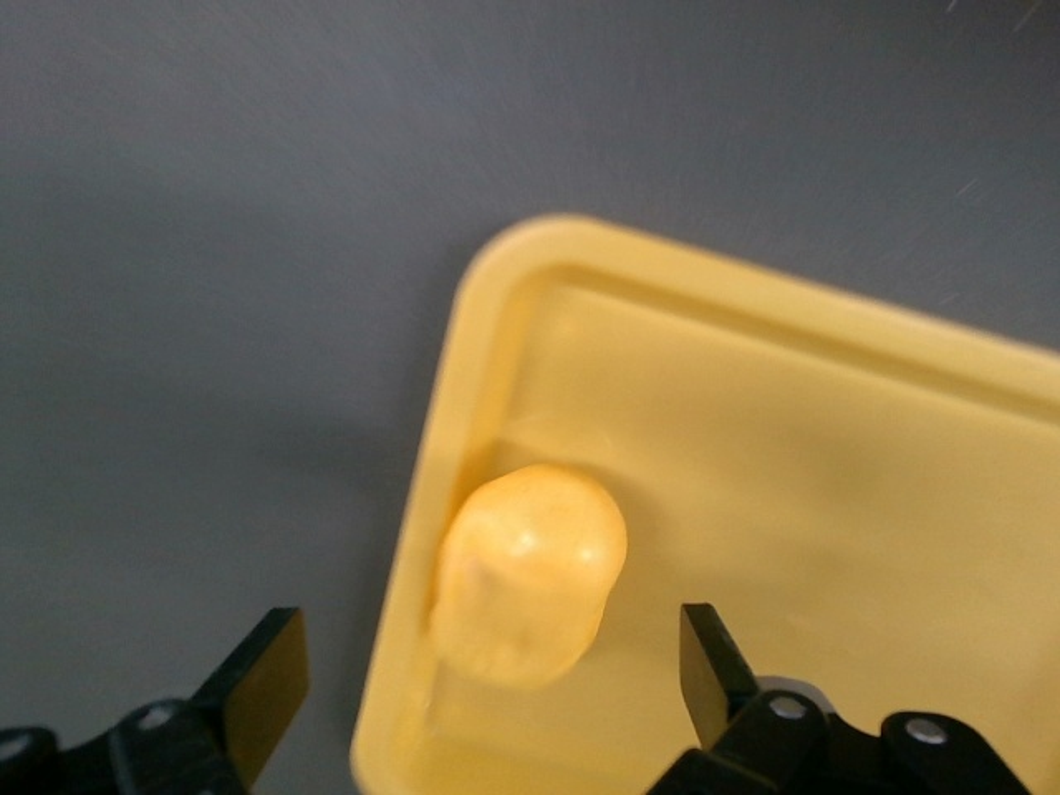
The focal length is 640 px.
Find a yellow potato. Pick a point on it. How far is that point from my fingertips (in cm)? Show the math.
Where the fingertips would meet: at (494, 647), depth ≈ 16.4 cm
Yellow potato: at (532, 570), depth ≈ 20.7 cm
Forward = object depth − fingertip depth = 20.7 − 16.4 = 4.3 cm
Right of the fingertips ≈ 0.9 cm
Down from the fingertips ≈ -0.9 cm
Total distance = √(forward² + right² + down²) = √(4.3² + 0.9² + (-0.9)²) = 4.5 cm
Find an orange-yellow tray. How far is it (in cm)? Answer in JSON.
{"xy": [795, 429], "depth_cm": 23.8}
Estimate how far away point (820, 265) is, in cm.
22.4
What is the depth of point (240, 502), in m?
0.266
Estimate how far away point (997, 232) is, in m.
0.217
